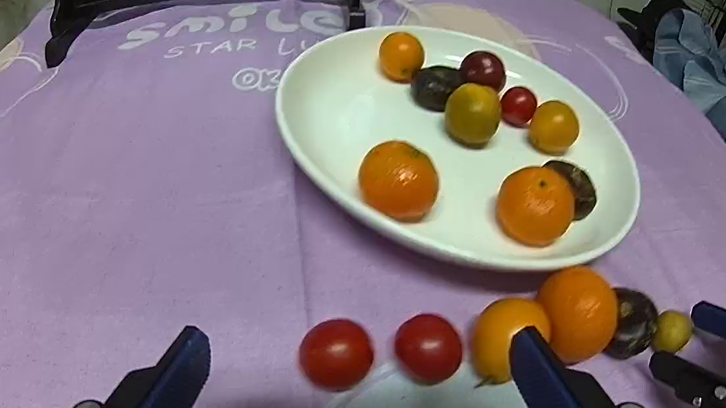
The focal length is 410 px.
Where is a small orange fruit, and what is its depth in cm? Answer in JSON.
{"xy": [396, 176], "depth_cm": 19.9}
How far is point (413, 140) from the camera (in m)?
0.270
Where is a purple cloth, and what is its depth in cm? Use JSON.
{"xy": [89, 208], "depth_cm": 20.7}
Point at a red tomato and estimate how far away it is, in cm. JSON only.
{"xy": [337, 347], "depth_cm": 15.3}
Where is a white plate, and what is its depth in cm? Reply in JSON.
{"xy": [337, 107], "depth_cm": 28.1}
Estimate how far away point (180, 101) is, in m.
0.278
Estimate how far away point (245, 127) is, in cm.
26.5
